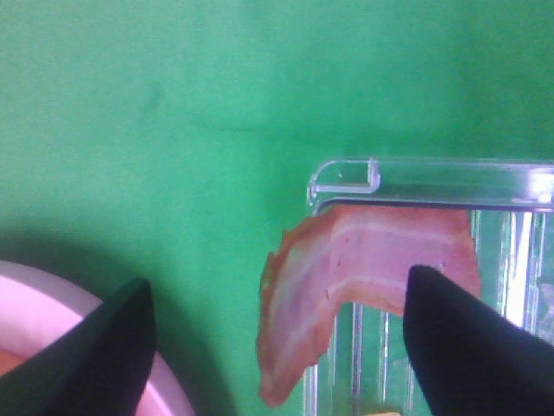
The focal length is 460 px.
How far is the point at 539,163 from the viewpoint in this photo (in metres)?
0.18

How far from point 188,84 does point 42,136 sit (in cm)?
7.3

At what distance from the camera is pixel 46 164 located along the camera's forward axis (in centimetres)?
21.2

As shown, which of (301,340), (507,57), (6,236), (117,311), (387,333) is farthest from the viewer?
(6,236)

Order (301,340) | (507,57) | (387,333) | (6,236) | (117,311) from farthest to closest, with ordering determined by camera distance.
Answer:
(6,236), (387,333), (507,57), (301,340), (117,311)

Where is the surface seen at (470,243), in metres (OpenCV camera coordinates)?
(0.076, 0.014, 0.185)

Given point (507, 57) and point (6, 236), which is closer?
point (507, 57)

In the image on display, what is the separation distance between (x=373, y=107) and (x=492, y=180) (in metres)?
0.05

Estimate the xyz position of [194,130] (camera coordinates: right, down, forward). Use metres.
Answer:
(-0.036, -0.033, 0.198)

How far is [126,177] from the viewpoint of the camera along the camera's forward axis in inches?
8.11

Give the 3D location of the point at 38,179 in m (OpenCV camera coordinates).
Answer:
(-0.110, -0.013, 0.214)

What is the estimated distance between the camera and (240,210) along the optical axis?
0.20m

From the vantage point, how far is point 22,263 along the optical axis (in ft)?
0.73

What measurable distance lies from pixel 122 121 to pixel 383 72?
0.370ft

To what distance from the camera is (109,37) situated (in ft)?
0.65

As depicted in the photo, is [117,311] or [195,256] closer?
[117,311]

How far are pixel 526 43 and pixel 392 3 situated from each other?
0.172 ft

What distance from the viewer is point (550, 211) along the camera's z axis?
0.18 metres

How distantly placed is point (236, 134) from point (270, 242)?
0.05 meters

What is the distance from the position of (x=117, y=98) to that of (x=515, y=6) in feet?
0.54

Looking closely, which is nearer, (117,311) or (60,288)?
(117,311)

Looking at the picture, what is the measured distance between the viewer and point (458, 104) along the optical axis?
0.597 ft

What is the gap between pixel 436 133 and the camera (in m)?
0.18
